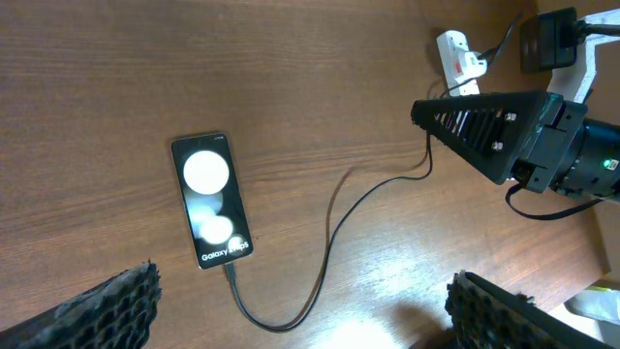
Q1. Would the hand remain short of the phone near (x=201, y=151) following a 40 cm forward move along its axis?
A1. no

Q2. What is the lateral distance, with direction, from the gripper tips to the phone near (x=201, y=151)?
A2. It's 14.0 cm to the left.

